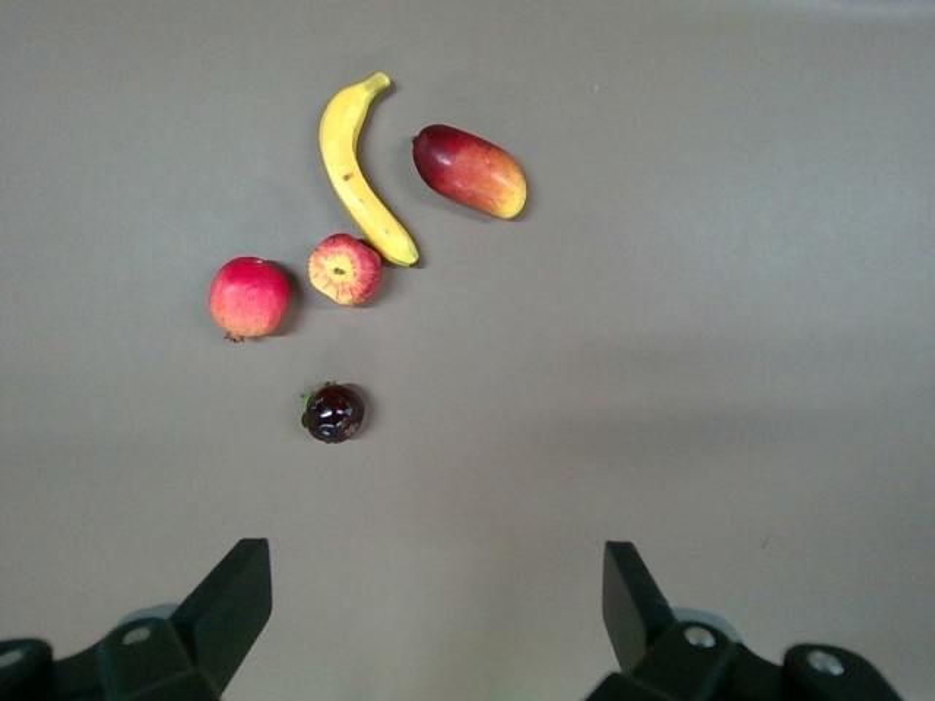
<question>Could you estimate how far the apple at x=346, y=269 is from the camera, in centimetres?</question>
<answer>Around 54 cm.</answer>
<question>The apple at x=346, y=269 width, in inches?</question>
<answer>About 3 in.</answer>
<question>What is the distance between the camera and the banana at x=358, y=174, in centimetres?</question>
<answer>It's about 56 cm away.</answer>
